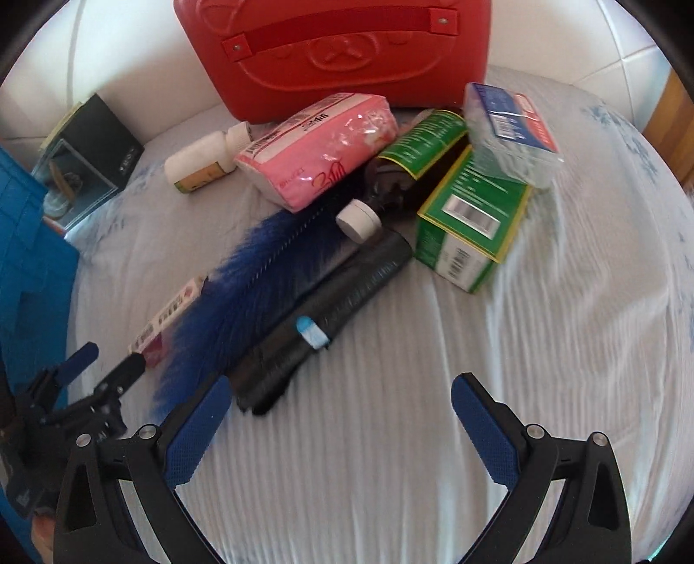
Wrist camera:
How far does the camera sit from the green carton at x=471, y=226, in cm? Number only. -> 13.4
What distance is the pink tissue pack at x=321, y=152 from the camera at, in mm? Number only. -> 171
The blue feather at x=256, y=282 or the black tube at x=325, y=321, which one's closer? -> black tube
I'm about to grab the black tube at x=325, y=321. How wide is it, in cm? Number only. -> 2.8
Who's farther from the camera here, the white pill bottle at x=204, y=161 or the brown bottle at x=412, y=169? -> white pill bottle
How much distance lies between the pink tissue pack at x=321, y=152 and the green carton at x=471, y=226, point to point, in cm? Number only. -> 11.3
